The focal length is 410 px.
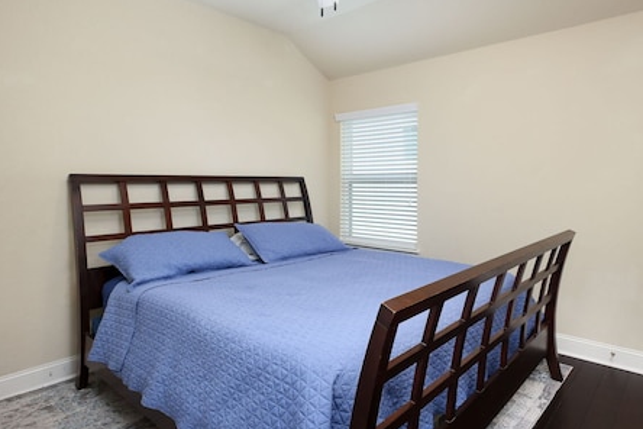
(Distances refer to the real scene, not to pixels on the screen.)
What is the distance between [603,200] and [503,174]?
71 centimetres

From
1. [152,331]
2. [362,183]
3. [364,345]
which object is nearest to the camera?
[364,345]

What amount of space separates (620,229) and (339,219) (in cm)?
256

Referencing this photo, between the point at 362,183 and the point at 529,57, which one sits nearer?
the point at 529,57

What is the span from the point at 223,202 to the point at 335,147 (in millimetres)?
1527

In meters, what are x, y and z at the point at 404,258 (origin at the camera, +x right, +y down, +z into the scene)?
(0.63, 0.32, 3.01)

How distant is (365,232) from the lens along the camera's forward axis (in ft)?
14.1

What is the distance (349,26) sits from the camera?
352 centimetres

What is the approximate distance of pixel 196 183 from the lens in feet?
10.9

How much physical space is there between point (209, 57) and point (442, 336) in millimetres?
2939

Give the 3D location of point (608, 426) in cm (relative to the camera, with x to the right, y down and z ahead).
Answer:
(150, 109, 211)

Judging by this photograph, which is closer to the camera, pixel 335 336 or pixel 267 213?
pixel 335 336

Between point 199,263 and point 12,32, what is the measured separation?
1.75m

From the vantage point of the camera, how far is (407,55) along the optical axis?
3622 mm

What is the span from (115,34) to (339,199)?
8.34ft

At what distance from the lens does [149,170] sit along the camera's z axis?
3085 millimetres

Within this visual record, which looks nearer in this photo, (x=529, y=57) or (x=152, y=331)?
(x=152, y=331)

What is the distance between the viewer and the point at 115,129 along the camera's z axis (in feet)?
9.51

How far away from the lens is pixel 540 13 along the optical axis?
2.75m

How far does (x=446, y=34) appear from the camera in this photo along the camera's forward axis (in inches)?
127

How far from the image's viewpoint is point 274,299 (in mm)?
2038

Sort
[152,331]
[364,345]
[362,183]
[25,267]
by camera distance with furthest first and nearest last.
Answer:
1. [362,183]
2. [25,267]
3. [152,331]
4. [364,345]

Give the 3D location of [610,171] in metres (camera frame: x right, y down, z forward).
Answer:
(2.00, -0.30, 2.68)
